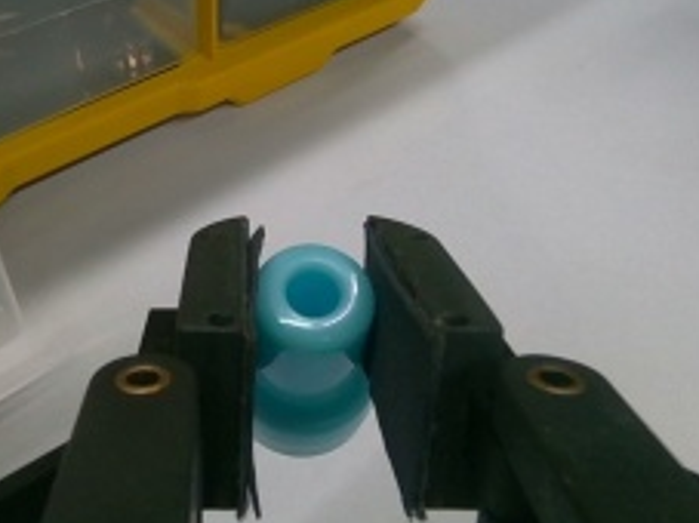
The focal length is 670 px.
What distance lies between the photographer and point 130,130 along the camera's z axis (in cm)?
26.3

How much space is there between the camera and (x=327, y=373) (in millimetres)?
93

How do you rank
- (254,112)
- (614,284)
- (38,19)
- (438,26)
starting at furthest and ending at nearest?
(438,26) → (254,112) → (614,284) → (38,19)

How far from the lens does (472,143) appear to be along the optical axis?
306 mm

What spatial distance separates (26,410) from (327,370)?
0.465ft

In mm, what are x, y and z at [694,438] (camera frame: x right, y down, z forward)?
(106, 55, 230)

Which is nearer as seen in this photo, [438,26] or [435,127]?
[435,127]

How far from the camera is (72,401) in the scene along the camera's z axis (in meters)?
0.198

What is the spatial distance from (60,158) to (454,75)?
19.4cm

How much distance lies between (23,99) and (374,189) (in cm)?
14.0

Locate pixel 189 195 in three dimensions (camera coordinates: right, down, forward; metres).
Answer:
(-0.064, -0.026, 0.259)

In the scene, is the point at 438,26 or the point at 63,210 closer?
the point at 63,210

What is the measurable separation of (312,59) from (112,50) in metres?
0.102

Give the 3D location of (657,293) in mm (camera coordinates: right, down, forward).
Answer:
(111, 11, 266)

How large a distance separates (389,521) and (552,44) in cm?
27.1

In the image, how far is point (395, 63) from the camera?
0.337m

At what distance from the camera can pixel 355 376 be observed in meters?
0.095

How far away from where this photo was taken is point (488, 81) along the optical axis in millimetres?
338

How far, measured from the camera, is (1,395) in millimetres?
195

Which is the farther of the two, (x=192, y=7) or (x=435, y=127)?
(x=435, y=127)

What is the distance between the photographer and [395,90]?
12.70 inches

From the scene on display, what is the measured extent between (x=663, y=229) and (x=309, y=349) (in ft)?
0.780

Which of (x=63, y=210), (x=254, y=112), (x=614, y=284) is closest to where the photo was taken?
(x=63, y=210)
